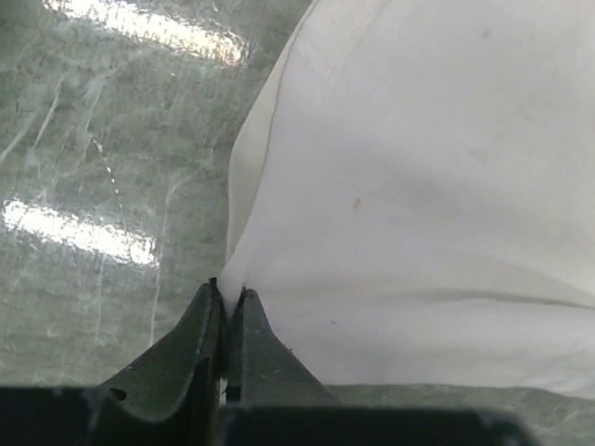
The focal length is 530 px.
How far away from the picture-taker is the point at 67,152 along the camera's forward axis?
19.8 cm

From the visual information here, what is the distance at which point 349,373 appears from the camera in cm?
23.0

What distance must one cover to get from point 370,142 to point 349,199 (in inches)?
0.91

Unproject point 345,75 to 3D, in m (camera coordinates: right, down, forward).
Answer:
(0.018, -0.055, 0.201)

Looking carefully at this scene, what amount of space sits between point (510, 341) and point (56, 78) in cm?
21.3

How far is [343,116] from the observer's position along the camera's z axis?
0.204 meters

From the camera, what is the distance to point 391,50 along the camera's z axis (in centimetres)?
20.1

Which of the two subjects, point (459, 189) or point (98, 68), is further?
point (459, 189)

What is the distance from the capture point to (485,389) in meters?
0.248

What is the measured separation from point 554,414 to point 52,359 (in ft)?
0.746

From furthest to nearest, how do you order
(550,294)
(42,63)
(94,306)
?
1. (550,294)
2. (94,306)
3. (42,63)

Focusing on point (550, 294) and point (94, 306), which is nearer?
point (94, 306)

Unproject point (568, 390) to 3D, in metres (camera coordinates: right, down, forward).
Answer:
(0.122, 0.076, 0.247)

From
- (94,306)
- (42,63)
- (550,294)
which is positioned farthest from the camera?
(550,294)

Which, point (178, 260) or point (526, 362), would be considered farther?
point (526, 362)

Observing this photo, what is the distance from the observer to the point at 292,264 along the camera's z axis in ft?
0.688

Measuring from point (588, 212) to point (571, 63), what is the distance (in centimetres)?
6.1

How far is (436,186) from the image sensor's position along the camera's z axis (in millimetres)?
215

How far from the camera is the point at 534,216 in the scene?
224 mm

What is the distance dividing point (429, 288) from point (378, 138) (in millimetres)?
67

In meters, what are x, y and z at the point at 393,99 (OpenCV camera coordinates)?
(0.036, -0.046, 0.205)

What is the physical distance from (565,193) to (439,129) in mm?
61

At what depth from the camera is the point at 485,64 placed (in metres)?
0.208
